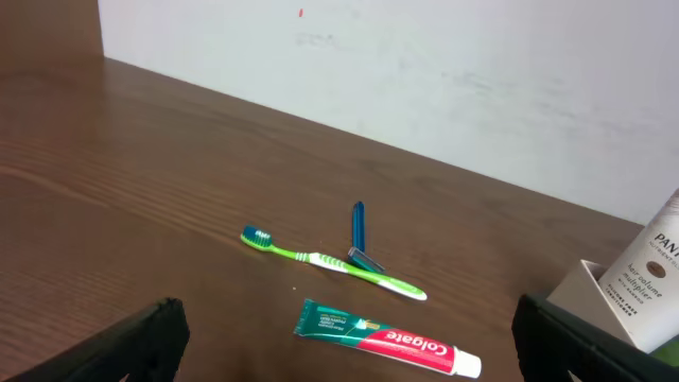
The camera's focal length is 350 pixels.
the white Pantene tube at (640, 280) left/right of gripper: right
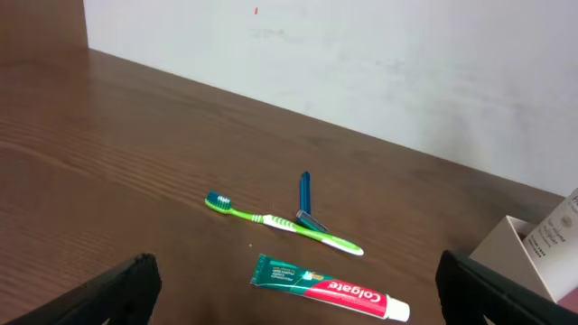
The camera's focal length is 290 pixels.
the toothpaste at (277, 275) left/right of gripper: left
